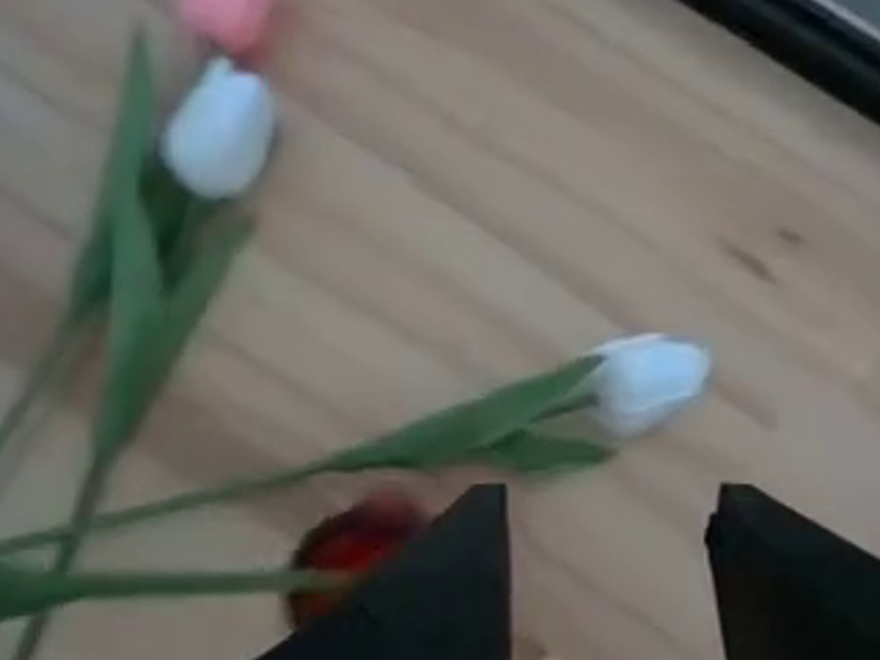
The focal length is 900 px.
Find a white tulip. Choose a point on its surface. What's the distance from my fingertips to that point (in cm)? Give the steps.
Where the fingertips would meet: at (623, 521), depth: about 10.9 cm
White tulip: at (218, 133), depth: about 31.0 cm
Forward = object depth - fingertip depth = 31.0 - 10.9 = 20.1 cm
Right of the fingertips: about -12.1 cm
Down from the fingertips: about -10.0 cm
Straight-line distance = sqrt(forward^2 + right^2 + down^2) = sqrt(20.1^2 + (-12.1)^2 + (-10.0)^2) = 25.5 cm
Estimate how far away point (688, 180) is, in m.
0.354
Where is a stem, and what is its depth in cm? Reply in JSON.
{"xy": [61, 350], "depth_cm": 31.9}
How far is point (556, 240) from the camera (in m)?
0.344
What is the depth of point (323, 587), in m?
0.301
